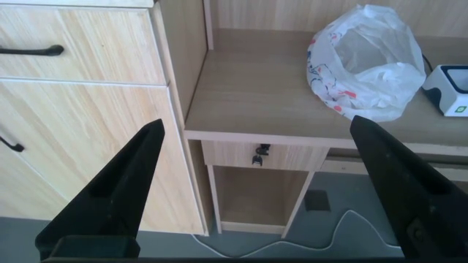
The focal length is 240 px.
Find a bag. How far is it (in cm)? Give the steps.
Pixel: (365, 62)
Edges: (329, 23), (404, 110)
Size in pixels = sqrt((404 - 329)**2 + (110 - 23)**2) = 115 px
Real size ~ 27.4 cm
Depth = focal length * real size / size in pixels = 240 * 27.4 / 115 = 57.2 cm
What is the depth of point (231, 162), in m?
0.584
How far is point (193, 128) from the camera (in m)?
0.498
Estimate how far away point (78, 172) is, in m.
0.654
